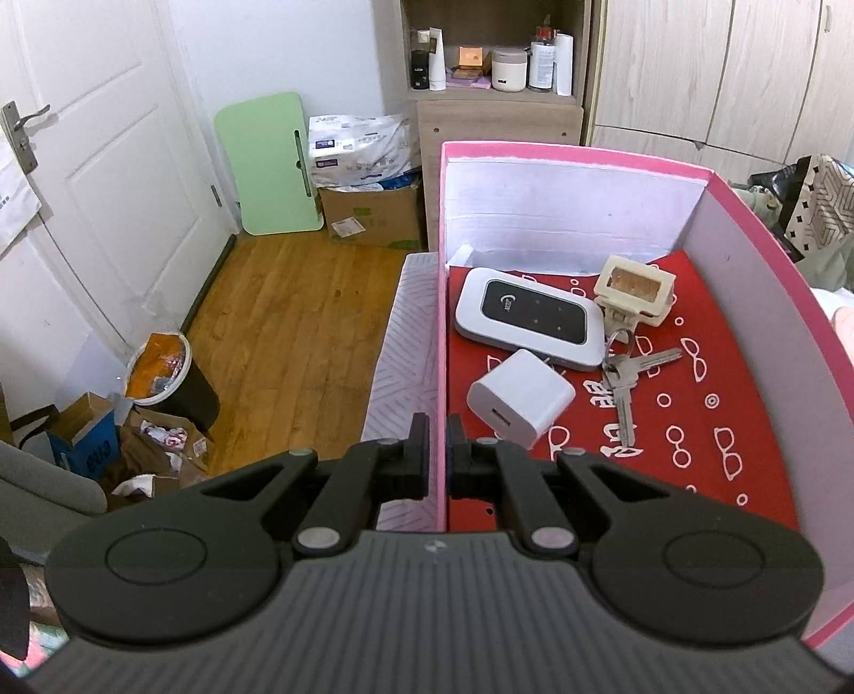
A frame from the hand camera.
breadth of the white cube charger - 4.2 cm
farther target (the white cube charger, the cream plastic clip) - the cream plastic clip
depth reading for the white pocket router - 24.0 cm
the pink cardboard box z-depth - 22.8 cm
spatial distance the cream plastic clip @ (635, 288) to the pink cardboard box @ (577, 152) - 9.9 cm
